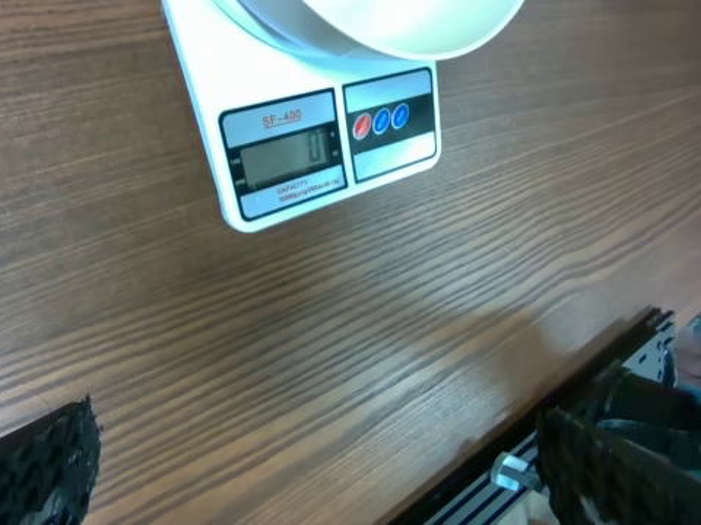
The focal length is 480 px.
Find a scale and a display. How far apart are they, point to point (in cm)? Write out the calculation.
Scale: pixel (320, 123), depth: about 25.2 cm
Display: pixel (288, 155), depth: about 24.7 cm
Gap in the image plane: about 2.5 cm
Depth gap = 25.2 - 24.7 = 0.5 cm
Distance = sqrt(gap in the image plane^2 + depth gap^2) = sqrt(2.5^2 + 0.5^2) = 2.5 cm
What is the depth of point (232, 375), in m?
0.269
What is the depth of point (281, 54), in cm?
23.2
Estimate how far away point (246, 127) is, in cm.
23.0
